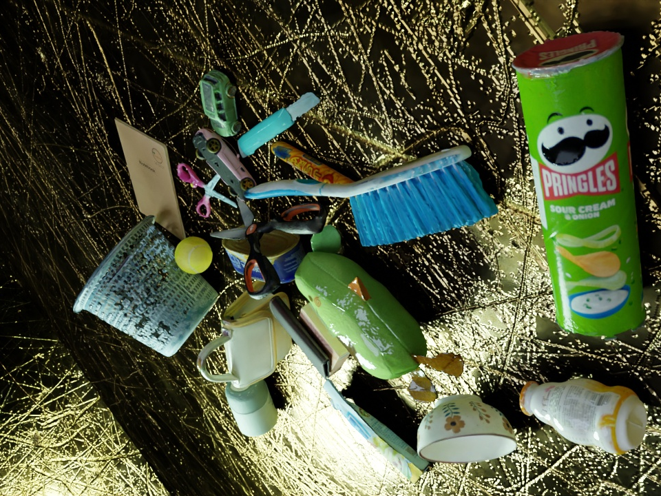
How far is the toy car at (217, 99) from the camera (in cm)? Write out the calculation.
Endpoints: (215, 69), (223, 136)
Physical span ≈ 8.9 cm
Apparent span = √((223 − 215)² + (136 − 69)²) = 67 px
Focal length ≈ 630 px
Depth = focal length × physical span ÷ apparent span = 630 × 8.9 ÷ 67 = 83.7 cm
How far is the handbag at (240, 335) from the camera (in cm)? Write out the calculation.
Endpoints: (280, 292), (225, 382)
Physical span ≈ 16.7 cm
Apparent span = √((280 − 225)² + (382 − 292)²) = 105 px
Depth = focal length × physical span ÷ apparent span = 630 × 16.7 ÷ 105 = 100.2 cm
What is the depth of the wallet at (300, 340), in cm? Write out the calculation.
Endpoints: (270, 299), (329, 372)
Physical span ≈ 13.6 cm
Apparent span = √((329 − 270)² + (372 − 299)²) = 94 px
Depth = focal length × physical span ÷ apparent span = 630 × 13.6 ÷ 94 = 91.1 cm
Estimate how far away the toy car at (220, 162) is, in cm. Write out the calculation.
Endpoints: (197, 131), (250, 188)
Physical span ≈ 11.0 cm
Apparent span = √((250 − 197)² + (188 − 131)²) = 78 px
Depth = focal length × physical span ÷ apparent span = 630 × 11.0 ÷ 78 = 88.8 cm
